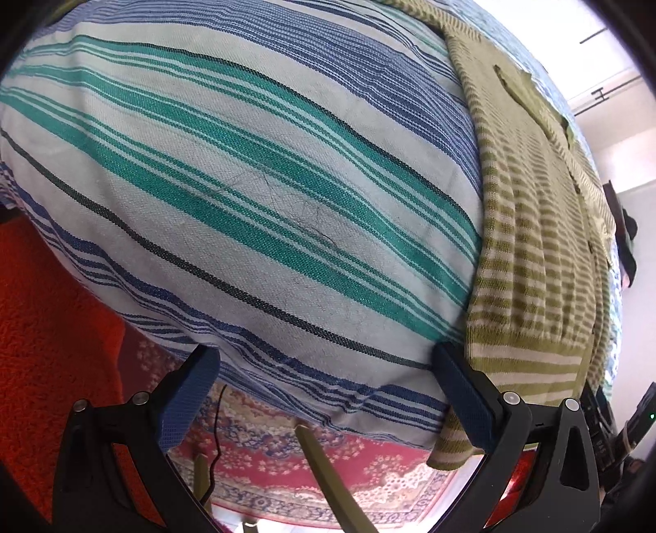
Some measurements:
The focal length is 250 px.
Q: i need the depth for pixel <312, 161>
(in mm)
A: Estimated at 63 millimeters.
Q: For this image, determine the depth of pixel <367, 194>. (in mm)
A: 72 millimeters.
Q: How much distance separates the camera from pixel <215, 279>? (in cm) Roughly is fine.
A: 7 centimeters.
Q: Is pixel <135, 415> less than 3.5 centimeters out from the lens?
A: No.
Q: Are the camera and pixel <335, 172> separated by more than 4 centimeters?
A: Yes.
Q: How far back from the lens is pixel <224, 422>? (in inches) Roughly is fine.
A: The camera is 17 inches from pixel <224, 422>.
